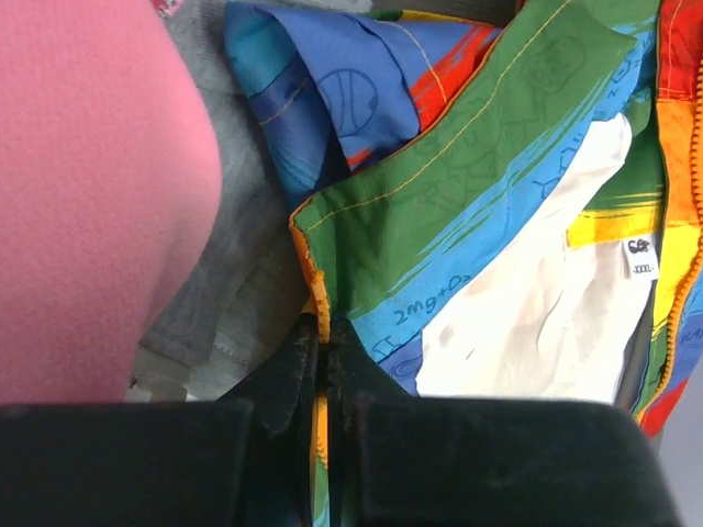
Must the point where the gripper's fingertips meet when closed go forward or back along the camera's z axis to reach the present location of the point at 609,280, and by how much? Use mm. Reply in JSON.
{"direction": "forward", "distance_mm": 75}

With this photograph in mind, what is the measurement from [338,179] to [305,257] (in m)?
0.023

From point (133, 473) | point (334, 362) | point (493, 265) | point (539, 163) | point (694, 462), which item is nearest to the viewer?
point (133, 473)

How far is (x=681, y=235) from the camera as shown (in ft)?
0.741

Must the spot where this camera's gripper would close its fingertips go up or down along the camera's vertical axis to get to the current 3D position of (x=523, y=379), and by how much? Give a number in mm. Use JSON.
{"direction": "down", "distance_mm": 35}

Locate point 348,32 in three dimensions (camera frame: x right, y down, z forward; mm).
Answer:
(-1, -55, 114)

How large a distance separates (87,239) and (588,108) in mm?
140

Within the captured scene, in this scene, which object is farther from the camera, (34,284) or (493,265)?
(493,265)

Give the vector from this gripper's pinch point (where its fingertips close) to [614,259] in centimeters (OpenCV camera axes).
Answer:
(13.0, -2.1, 7.4)

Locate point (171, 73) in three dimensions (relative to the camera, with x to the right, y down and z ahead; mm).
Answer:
(-38, -40, 98)

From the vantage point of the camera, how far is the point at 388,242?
0.128 meters

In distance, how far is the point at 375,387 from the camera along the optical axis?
0.086 m

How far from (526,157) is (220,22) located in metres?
0.093

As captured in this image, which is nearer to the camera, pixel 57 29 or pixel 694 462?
pixel 57 29

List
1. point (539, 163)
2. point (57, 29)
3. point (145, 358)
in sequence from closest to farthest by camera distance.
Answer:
point (57, 29) < point (145, 358) < point (539, 163)

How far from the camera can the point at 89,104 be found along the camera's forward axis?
8.3 centimetres

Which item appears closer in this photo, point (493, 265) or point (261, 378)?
point (261, 378)

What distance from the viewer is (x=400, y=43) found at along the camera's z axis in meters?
0.120

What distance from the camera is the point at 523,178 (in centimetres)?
14.1

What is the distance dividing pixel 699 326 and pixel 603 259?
0.105 m

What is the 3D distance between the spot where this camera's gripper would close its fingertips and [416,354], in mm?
33

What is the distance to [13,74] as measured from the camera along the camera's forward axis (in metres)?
0.071

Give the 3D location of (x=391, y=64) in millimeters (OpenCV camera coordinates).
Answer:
(10, -50, 119)

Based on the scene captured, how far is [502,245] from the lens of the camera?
0.149 m

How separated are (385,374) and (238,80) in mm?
82

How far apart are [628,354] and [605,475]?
23.7cm

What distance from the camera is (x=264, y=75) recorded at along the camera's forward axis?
11.7cm
